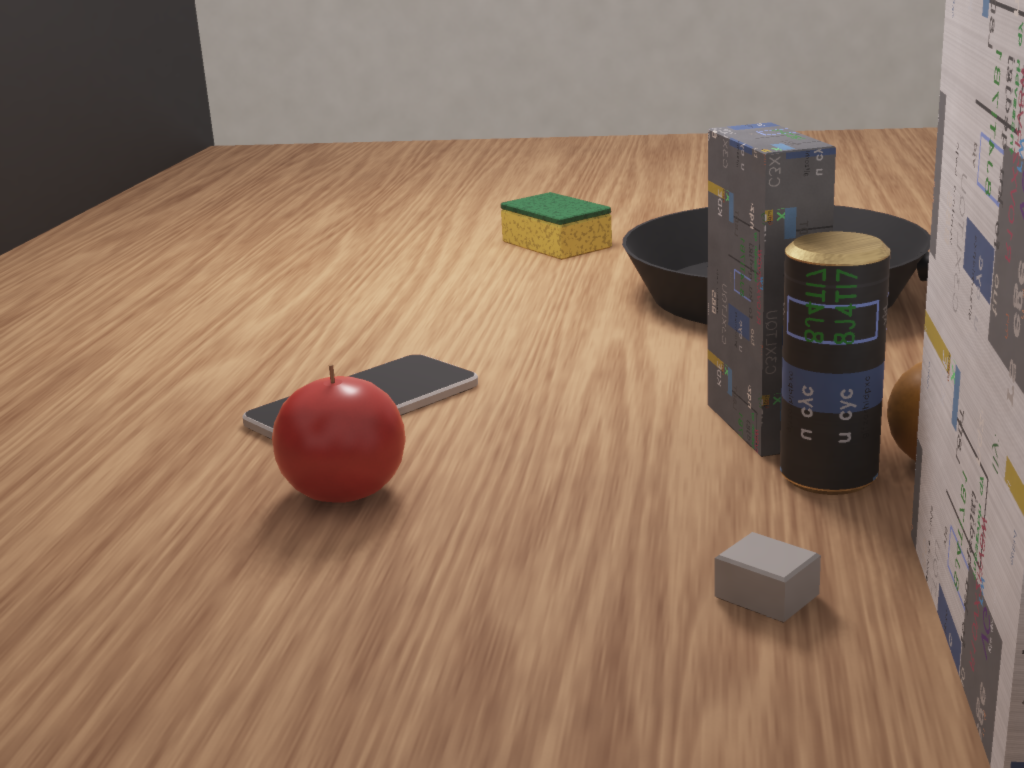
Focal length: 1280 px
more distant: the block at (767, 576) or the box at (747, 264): the box
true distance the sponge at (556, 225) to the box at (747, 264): 44.1 cm
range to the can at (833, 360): 66.0 cm
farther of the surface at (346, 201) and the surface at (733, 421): the surface at (346, 201)
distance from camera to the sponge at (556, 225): 114.7 cm
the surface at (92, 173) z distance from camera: 146.7 cm
